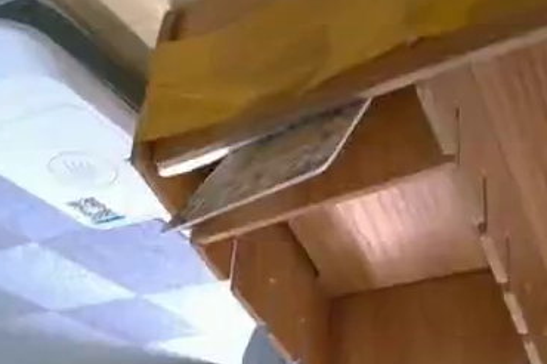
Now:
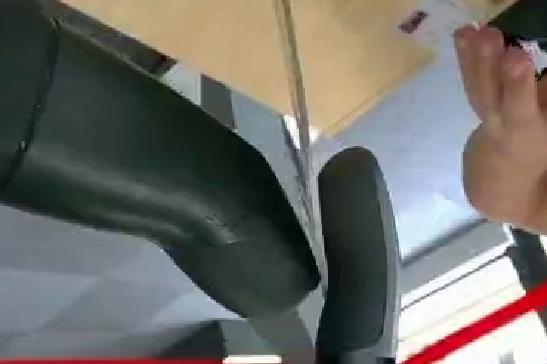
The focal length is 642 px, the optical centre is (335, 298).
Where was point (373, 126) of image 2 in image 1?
hidden
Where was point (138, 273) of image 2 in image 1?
[174, 304]
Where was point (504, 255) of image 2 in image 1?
out of view
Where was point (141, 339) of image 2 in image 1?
[147, 354]
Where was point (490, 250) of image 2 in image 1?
out of view
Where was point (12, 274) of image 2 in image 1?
[63, 262]
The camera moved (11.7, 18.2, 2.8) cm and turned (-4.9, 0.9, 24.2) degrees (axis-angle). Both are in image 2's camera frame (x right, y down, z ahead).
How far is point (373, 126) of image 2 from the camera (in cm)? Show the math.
In image 1: hidden, so can't triangulate
Depth by eye: about 216.3 cm
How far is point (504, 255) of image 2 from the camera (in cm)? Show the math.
In image 1: out of view, so can't triangulate
Depth by eye: about 353.2 cm
